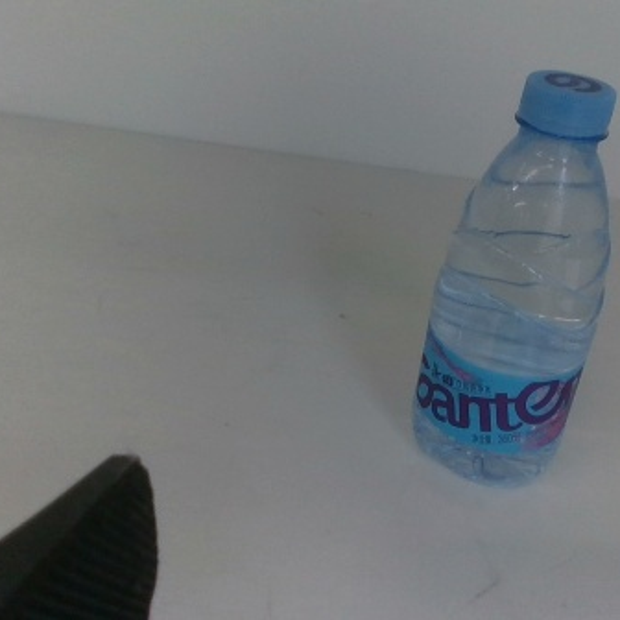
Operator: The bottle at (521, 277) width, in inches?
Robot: 2.3 in
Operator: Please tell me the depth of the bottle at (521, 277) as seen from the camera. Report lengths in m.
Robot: 0.298 m
